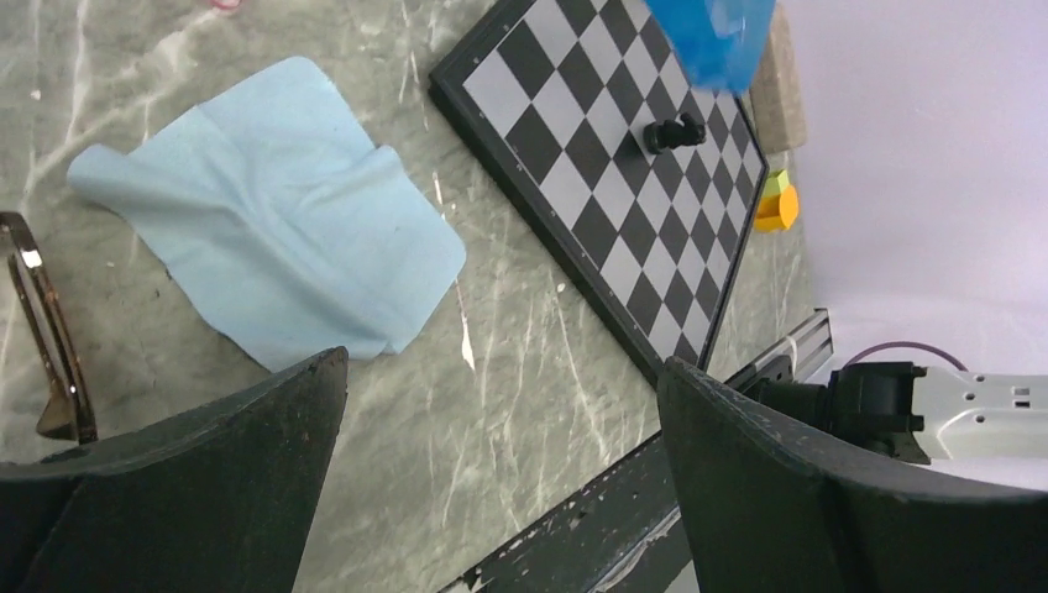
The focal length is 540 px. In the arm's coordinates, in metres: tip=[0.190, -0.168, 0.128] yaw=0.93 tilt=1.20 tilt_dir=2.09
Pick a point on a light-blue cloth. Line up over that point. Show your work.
Light-blue cloth: at (310, 252)
Where the gripper would land: (312, 365)
Gap right in the image ≈ -0.005 m
Gap up in the image ≈ 0.049 m
Image right, in the arm's axes = (cos(yaw), sin(yaw)) = (cos(0.93), sin(0.93)) = (0.598, 0.802)
Image up, in the arm's axes = (-sin(yaw), cos(yaw)) = (-0.802, 0.598)
Move = gap right × image right + gap up × image up = -0.005 × (0.598, 0.802) + 0.049 × (-0.802, 0.598) = (-0.042, 0.025) m
Goal = tip + move = (0.190, -0.168) + (-0.042, 0.025) = (0.148, -0.143) m
Distance to move = √((-0.042)² + 0.025²) = 0.049 m
Lined up before moving (within 0.02 m)? 0.049 ≥ 0.02, so no
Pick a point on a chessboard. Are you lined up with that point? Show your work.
Chessboard: at (561, 74)
Where the gripper would land: (312, 365)
Gap right in the image ≈ 0.134 m
Gap up in the image ≈ 0.182 m
Image right, in the arm's axes = (cos(yaw), sin(yaw)) = (cos(0.93), sin(0.93)) = (0.598, 0.802)
Image up, in the arm's axes = (-sin(yaw), cos(yaw)) = (-0.802, 0.598)
Move = gap right × image right + gap up × image up = 0.134 × (0.598, 0.802) + 0.182 × (-0.802, 0.598) = (-0.066, 0.216) m
Goal = tip + move = (0.190, -0.168) + (-0.066, 0.216) = (0.124, 0.048) m
Distance to move = √((-0.066)² + 0.216²) = 0.226 m
Lined up (within 0.02 m)? 0.226 ≥ 0.02, so no
